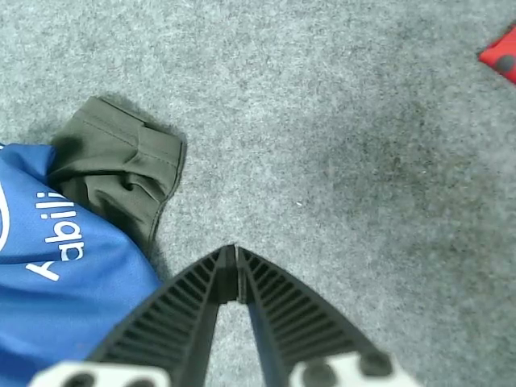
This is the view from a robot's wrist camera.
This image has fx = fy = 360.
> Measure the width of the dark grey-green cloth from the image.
About 8.5cm across.
